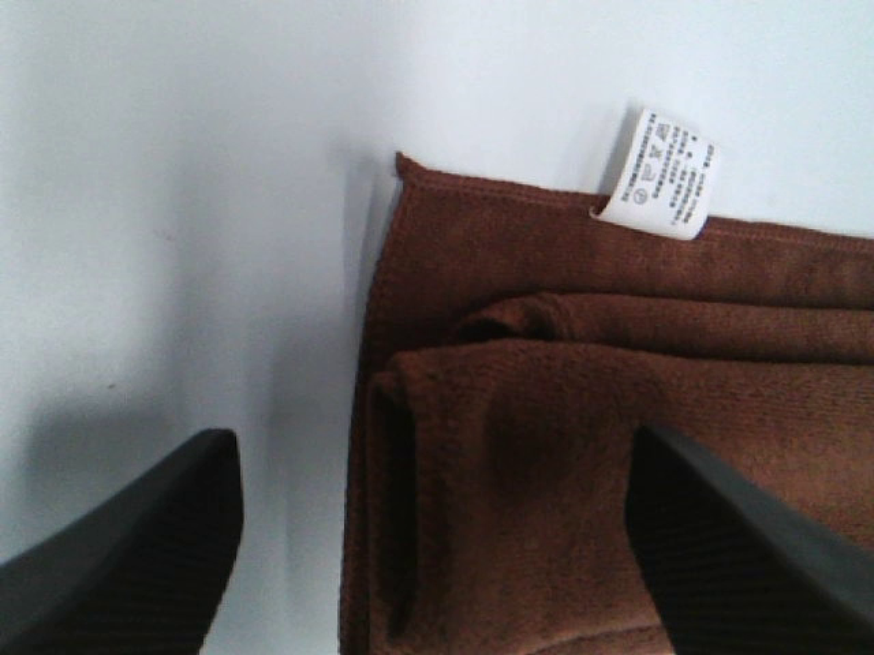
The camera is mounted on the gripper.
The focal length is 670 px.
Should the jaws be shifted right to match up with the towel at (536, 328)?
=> yes
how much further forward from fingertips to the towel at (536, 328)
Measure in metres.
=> 0.040m
